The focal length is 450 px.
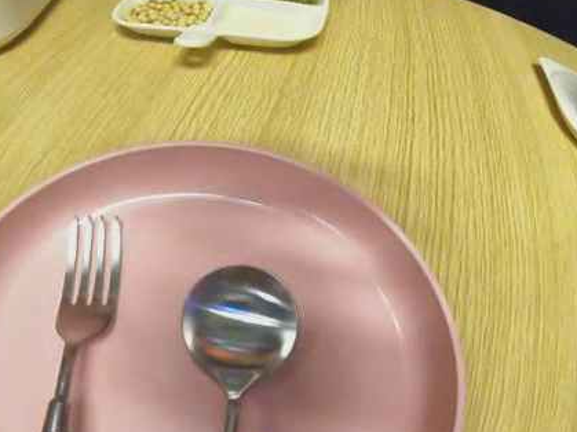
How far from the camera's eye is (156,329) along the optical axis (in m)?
0.169

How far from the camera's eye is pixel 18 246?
166 mm

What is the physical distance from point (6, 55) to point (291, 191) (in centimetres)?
27.6

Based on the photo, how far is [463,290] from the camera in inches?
8.23

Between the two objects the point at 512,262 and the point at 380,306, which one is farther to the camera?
the point at 512,262

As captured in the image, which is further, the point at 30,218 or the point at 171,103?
the point at 171,103

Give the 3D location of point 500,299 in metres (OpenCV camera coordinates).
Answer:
(0.109, 0.043, 0.209)

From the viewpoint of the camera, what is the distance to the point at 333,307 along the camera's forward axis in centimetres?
18.3

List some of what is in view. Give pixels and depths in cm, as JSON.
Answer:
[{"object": "pink plate", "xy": [372, 227], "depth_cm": 19.0}, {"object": "spoon", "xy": [236, 339], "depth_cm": 15.4}]

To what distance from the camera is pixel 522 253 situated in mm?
229

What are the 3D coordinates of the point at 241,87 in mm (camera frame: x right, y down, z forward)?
(-27, -96, 281)

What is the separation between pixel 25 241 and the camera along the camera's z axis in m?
0.169

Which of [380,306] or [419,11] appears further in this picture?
[419,11]

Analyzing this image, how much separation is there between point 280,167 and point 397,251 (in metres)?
0.065

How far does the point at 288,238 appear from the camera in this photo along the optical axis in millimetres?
200

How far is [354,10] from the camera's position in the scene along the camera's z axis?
14.85 inches

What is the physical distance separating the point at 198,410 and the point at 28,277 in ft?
0.321

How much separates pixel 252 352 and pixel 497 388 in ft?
0.393
